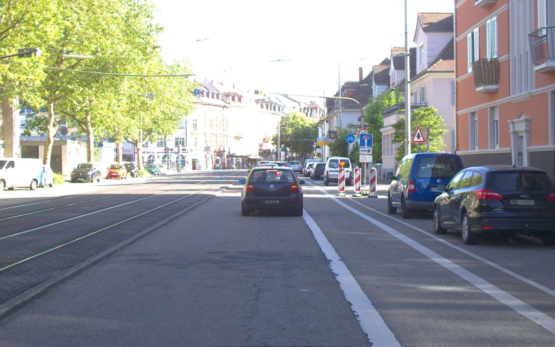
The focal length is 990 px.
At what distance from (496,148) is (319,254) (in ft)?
71.5

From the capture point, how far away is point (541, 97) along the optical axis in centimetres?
3018

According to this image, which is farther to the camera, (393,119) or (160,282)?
(393,119)

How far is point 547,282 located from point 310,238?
7135 mm

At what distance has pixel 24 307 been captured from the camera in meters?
9.91

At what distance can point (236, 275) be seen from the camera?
13240 millimetres

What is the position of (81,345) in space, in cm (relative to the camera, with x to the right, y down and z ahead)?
(-160, 144, 819)

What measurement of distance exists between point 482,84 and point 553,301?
28558mm

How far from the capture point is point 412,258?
52.4 feet

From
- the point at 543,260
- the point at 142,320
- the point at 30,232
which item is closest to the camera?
the point at 142,320

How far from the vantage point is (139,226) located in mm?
21369

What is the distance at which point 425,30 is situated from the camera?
6908 centimetres

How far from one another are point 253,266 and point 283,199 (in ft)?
38.6

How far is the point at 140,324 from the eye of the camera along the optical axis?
9213 millimetres

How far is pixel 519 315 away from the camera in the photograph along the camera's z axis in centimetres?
1017

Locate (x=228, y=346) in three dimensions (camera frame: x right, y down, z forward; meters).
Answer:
(-0.40, 1.46, 8.28)

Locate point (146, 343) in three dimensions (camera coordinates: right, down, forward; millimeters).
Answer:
(-1088, 1441, 8306)

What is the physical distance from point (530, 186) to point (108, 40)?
2024 inches

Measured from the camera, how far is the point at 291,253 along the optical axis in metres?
16.5

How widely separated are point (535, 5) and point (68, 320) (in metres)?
24.5

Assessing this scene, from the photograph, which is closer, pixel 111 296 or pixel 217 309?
pixel 217 309

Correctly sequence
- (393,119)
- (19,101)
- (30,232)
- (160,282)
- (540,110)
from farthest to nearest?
(19,101), (393,119), (540,110), (30,232), (160,282)

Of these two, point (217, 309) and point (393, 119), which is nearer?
point (217, 309)
